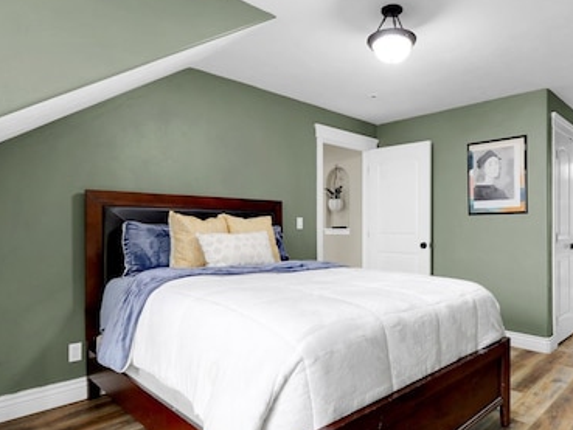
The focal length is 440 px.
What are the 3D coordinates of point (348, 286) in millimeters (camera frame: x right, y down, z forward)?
(329, 369, 2201)

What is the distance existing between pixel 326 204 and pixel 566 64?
359 centimetres

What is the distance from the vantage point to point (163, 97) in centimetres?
341

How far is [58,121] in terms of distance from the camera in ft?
9.73

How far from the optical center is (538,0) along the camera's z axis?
90.1 inches

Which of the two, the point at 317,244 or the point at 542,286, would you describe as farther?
the point at 317,244

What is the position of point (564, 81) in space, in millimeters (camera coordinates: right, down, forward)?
(2352, -1127, 3454)

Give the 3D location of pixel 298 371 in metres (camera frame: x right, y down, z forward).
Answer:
(0.05, 0.51, 1.41)

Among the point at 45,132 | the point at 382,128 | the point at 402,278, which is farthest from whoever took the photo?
the point at 382,128

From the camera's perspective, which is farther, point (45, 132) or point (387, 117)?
point (387, 117)

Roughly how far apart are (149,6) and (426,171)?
3.21 meters

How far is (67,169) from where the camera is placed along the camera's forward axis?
2989 mm

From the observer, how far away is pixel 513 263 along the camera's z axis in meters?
3.85

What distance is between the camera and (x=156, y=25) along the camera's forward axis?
7.27 feet

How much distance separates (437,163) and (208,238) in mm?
2682

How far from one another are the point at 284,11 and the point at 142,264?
1.78m

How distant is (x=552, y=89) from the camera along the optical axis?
366cm

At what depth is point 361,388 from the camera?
1530 millimetres

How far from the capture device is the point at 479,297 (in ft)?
7.27

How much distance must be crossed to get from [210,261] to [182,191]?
770 mm

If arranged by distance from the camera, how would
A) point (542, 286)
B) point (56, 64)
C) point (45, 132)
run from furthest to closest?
point (542, 286) → point (45, 132) → point (56, 64)

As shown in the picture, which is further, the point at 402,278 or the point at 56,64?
the point at 402,278

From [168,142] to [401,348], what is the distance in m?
2.43
